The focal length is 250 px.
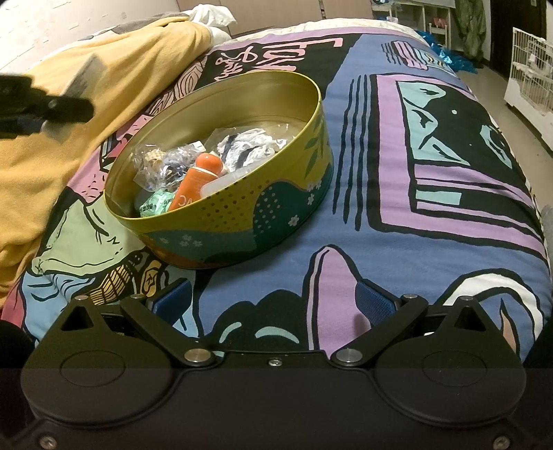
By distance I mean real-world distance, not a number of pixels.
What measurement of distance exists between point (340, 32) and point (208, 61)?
43.4 centimetres

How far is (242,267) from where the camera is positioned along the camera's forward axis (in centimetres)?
23.1

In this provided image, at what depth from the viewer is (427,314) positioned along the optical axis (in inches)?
2.95

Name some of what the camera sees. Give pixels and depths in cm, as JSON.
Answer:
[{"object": "patterned cartoon bedspread", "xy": [431, 194], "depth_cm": 21.9}, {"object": "green packet", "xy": [156, 204], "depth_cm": 27.6}, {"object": "tin", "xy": [263, 215], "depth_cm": 21.0}, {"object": "orange bottle", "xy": [197, 180], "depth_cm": 23.8}]

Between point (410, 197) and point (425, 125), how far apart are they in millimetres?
130

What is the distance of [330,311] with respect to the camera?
7.01 inches

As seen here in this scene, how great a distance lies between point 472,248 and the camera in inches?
6.89

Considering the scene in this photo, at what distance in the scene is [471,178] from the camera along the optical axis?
0.708 ft

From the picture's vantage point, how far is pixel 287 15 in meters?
1.590

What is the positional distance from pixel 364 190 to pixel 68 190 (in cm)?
53.6

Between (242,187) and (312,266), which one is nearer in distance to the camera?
(242,187)

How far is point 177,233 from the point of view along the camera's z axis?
7.84 inches

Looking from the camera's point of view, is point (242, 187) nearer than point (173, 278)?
Yes

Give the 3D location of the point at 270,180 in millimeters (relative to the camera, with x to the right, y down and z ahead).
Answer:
(-4, -28, 194)

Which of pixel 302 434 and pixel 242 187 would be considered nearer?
pixel 302 434

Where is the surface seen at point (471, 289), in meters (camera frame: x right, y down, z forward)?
(0.154, 0.056, 0.153)

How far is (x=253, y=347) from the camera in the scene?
0.177m

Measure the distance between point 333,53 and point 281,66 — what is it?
0.427 ft
